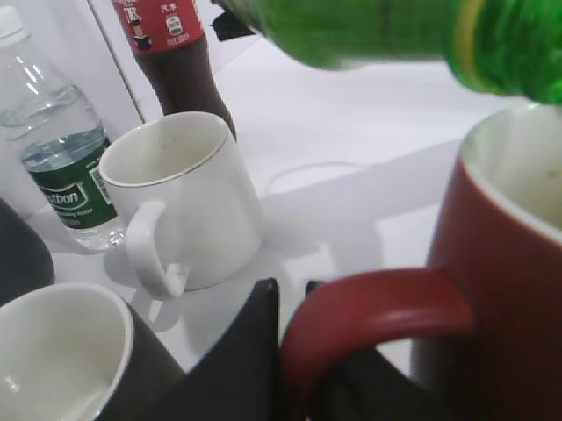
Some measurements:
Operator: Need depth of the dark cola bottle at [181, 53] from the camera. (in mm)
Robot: 344
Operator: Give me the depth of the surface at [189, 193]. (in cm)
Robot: 24.3
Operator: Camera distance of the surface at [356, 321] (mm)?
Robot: 69
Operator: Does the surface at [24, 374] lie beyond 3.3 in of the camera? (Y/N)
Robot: Y
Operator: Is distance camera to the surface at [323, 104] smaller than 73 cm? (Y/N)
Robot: Y
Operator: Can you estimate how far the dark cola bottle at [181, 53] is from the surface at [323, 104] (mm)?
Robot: 163
